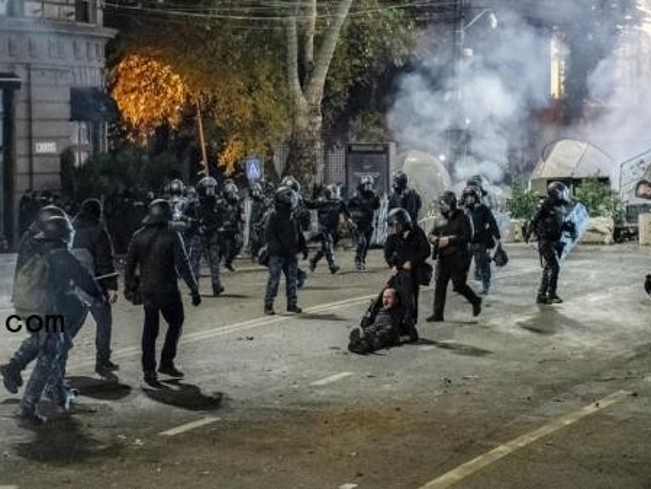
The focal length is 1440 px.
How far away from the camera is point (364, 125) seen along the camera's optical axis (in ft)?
156

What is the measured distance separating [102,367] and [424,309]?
638 cm

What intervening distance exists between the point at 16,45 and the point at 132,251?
634 inches

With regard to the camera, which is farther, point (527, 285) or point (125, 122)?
point (125, 122)

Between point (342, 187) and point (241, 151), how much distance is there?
4506 mm

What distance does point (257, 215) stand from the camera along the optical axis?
27.6 m

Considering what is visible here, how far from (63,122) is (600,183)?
13.5 m

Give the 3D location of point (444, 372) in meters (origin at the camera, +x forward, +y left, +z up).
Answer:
(13.99, -1.15, -1.24)

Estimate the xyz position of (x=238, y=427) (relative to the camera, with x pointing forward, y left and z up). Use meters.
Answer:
(11.14, 0.67, -1.42)

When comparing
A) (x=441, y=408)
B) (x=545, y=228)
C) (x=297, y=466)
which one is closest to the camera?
(x=297, y=466)

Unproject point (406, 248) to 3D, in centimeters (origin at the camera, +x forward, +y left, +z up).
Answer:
(1619, -91, -5)

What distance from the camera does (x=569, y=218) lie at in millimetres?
21665

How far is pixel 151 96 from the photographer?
38.9 m

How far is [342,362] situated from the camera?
14.5 m

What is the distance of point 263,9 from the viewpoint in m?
35.9

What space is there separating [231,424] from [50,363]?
1516 mm

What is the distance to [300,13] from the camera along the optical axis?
119 feet

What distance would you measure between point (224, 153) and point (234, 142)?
1.31 m

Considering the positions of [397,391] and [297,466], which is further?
[397,391]

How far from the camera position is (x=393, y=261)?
1622 centimetres

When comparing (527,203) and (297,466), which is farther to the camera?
(527,203)

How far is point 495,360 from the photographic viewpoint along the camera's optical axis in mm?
14816

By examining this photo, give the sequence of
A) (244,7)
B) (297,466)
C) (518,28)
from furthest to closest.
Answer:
(518,28), (244,7), (297,466)
